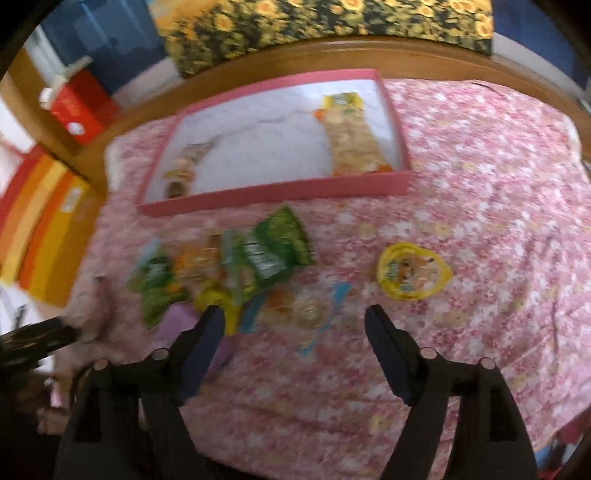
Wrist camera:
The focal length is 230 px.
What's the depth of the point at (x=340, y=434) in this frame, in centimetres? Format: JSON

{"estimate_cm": 10.3}

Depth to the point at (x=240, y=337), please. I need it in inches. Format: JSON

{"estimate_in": 5.8}

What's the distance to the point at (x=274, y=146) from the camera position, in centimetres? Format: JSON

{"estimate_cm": 22.1}

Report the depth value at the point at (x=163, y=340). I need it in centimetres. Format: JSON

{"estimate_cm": 14.5}

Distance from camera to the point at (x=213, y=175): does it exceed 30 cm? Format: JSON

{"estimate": false}

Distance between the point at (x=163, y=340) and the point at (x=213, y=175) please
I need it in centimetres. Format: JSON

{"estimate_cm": 17.2}

